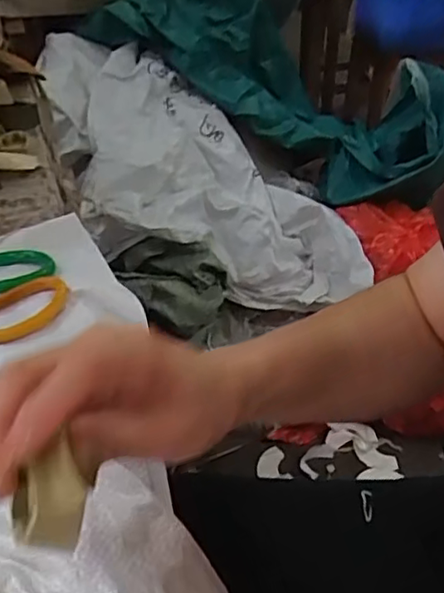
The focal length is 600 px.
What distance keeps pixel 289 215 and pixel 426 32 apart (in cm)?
75.8

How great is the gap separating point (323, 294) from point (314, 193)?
12.05 inches

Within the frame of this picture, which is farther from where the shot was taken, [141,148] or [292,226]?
[292,226]

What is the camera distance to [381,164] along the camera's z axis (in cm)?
139.4

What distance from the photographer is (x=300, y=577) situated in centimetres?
50.9

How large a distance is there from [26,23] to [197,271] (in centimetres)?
81.2

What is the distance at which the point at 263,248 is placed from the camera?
1.15m

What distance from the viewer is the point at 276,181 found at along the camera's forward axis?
4.511 ft

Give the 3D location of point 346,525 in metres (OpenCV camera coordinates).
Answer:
(0.110, 0.201, 0.527)

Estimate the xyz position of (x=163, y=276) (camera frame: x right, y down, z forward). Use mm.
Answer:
(-95, -32, 977)

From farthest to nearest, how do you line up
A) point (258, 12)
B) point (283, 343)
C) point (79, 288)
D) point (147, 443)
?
point (258, 12), point (79, 288), point (283, 343), point (147, 443)

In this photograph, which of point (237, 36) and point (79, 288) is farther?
point (237, 36)

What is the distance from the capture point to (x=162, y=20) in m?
1.31

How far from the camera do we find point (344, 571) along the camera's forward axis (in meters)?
0.51

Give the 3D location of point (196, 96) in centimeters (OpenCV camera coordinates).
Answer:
(-5.7, -44.3, 133.9)

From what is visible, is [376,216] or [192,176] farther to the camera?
[376,216]

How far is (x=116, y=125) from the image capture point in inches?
45.15

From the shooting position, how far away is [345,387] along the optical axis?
346mm

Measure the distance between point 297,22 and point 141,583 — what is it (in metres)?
1.58

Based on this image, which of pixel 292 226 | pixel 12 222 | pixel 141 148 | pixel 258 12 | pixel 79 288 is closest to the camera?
pixel 79 288

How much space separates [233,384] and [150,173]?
2.858 feet

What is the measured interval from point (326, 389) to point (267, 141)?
1.16 metres

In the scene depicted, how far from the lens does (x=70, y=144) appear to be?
1140 mm
